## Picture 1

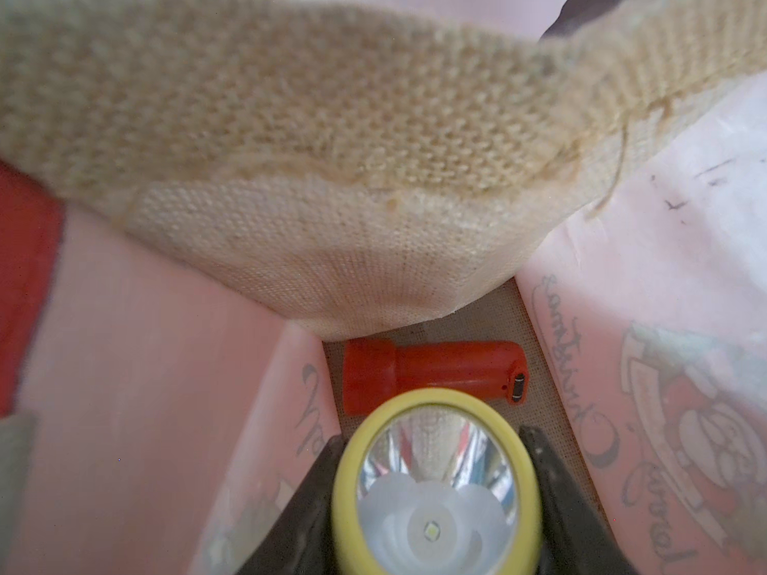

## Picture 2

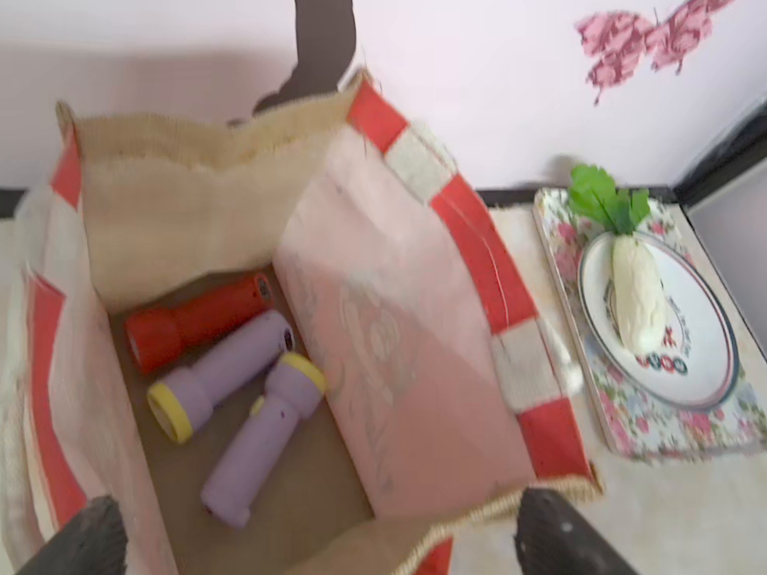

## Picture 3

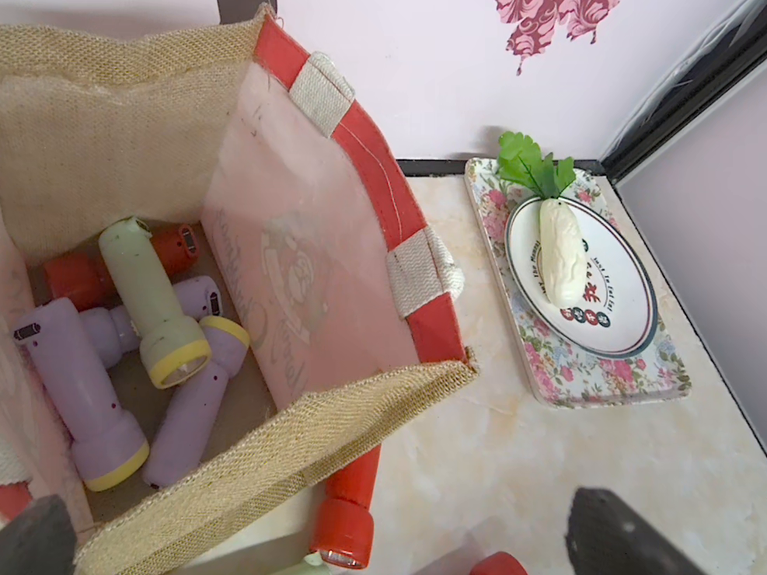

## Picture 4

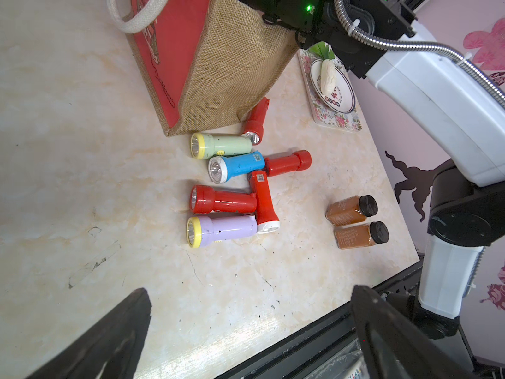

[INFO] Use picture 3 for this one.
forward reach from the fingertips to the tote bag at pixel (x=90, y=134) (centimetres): 24.4
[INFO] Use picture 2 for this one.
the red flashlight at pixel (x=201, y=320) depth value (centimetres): 41.5
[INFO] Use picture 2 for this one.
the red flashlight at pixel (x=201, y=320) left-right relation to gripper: left
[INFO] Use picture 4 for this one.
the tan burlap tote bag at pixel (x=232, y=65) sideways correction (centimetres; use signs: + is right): -2.5
